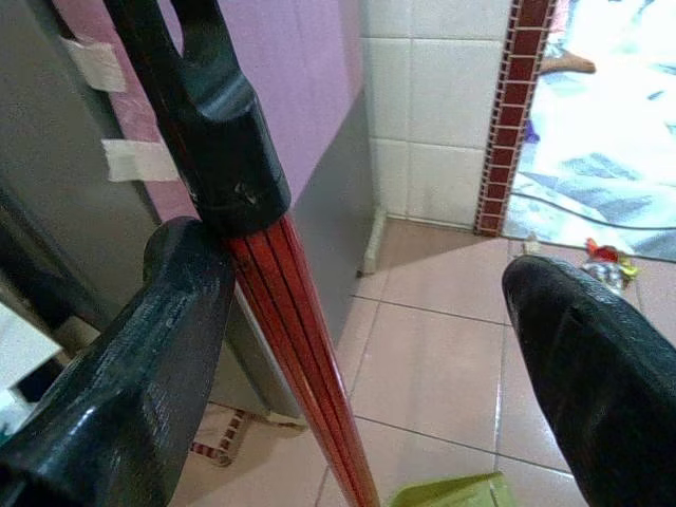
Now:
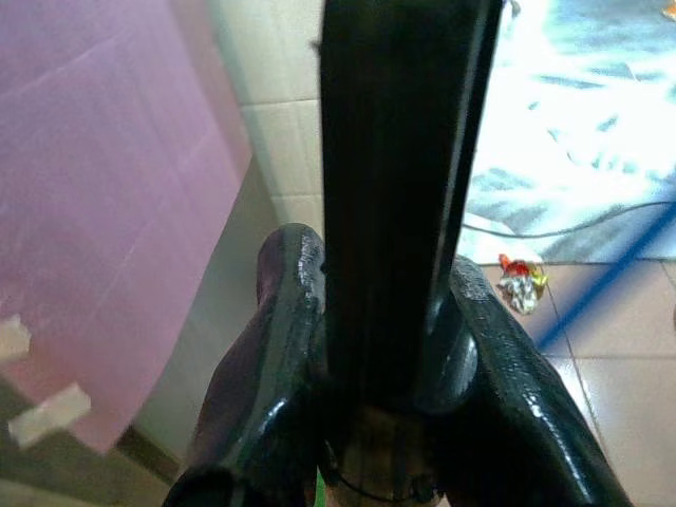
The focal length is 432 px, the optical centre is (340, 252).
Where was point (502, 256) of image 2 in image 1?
[589, 240]
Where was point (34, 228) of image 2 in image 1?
hidden
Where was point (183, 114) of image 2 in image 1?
[320, 16]
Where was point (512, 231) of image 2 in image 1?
[606, 219]
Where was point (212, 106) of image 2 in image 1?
[343, 19]
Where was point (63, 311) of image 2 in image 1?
hidden
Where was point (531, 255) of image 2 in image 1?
[623, 245]
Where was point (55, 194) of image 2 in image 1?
hidden
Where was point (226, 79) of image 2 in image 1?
out of view
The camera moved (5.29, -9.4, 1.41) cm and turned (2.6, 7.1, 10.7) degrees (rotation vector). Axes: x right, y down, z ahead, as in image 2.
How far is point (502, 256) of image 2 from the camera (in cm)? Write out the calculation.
Match in image 1: (589, 240)
Lens distortion: small
Corrected for the turn = (589, 240) rotated by (-2.6, -7.1, -10.7) degrees = (518, 221)
Shift in y = 221 - 256 = -35 px
Pixels from centre = 221 - 252 = -31 px
Depth = (focal length × move down - pixels from centre × move ahead) / shift = (432 × (-9.4) - (-31) × 1.41) / (-35) = (-4060.8 - (-43.71)) / (-35) = -4017.09 / (-35) = 114.8 cm
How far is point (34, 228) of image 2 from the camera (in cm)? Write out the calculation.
Match in image 1: hidden, so can't triangulate
Estimated depth ≈ 33.8 cm
